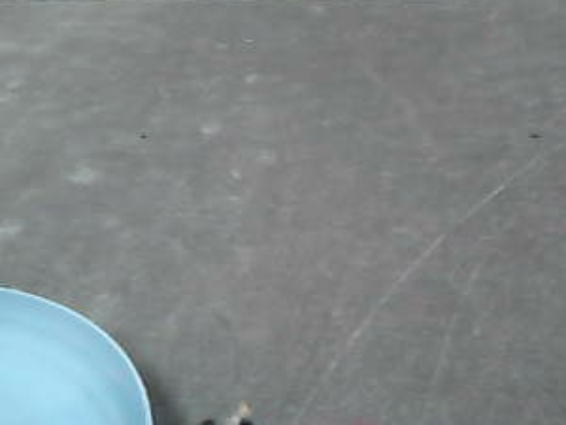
Euclidean distance the plate at pixel [6, 374] to pixel [197, 33] (cm)	41.4
further back: pixel [110, 118] or pixel [378, 19]	pixel [378, 19]
lens-to-plate at pixel [6, 374] distance (cm)	31.4
distance between pixel [512, 140] and pixel [378, 19] (cm)	23.1
nearer item, pixel [146, 237] vs pixel [474, 119]	pixel [146, 237]
distance camera to pixel [95, 390] (cm)	29.7
